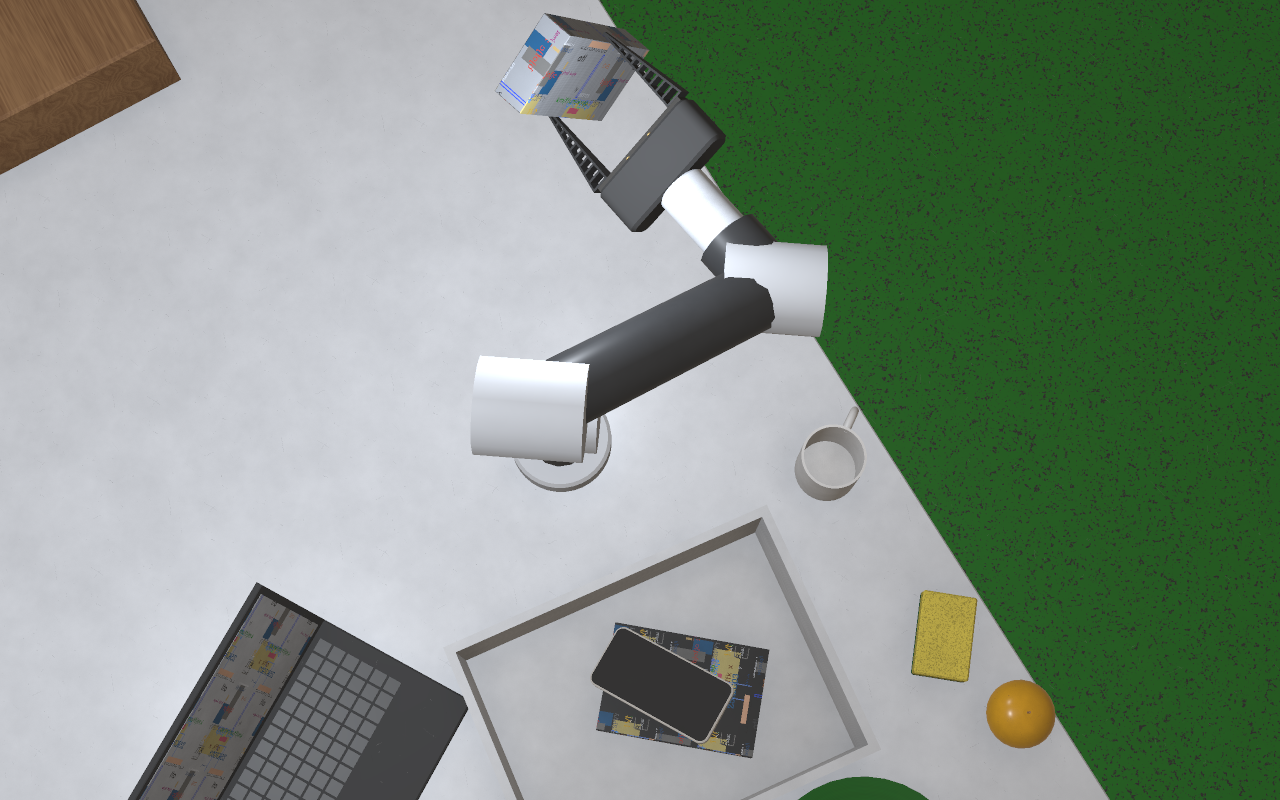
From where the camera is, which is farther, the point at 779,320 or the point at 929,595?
the point at 929,595

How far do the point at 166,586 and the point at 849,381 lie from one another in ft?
4.508

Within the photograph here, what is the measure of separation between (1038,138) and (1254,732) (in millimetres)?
1124

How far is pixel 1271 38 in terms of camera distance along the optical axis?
10.150 ft

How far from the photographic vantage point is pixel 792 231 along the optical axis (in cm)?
300.2

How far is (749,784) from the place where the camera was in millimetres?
1918

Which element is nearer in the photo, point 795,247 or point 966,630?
point 795,247

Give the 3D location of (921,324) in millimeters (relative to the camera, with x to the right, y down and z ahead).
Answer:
(508, -136, 2962)

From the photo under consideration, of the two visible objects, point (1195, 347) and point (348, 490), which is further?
point (1195, 347)

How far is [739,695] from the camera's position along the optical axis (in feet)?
6.275

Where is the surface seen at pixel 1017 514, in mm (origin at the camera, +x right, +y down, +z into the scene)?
(663, 201, 2881)

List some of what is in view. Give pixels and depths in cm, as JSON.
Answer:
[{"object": "phone", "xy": [662, 685], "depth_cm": 188.5}, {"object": "mug", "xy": [831, 460], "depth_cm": 200.7}]

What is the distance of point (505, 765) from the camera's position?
1854mm

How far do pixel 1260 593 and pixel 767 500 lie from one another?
50.15 inches

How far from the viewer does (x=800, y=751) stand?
1.927 m

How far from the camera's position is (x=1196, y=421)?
2.921 metres

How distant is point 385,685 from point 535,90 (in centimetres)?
73.1

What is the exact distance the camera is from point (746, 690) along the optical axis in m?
1.914
